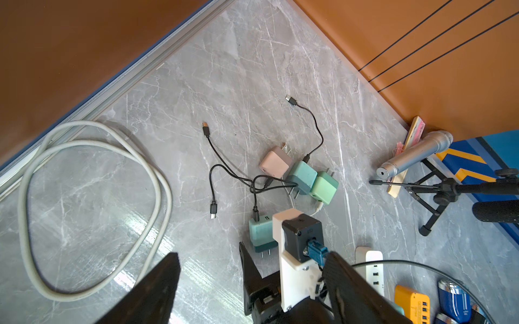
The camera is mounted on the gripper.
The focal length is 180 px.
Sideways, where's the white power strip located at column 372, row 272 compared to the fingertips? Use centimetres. right 21.6 cm
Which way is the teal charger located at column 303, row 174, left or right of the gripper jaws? right
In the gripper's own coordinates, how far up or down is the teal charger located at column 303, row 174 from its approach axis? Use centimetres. down 8.1 cm
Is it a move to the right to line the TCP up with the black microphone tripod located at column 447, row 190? yes
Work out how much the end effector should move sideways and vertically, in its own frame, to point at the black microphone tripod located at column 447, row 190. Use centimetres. right 35.5 cm; down 11.0 cm
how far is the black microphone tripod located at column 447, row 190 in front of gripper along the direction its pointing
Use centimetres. approx. 20.9 cm
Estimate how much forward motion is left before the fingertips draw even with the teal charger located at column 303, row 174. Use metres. approx. 0.215 m
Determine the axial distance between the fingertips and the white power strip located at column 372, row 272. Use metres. approx. 0.145 m
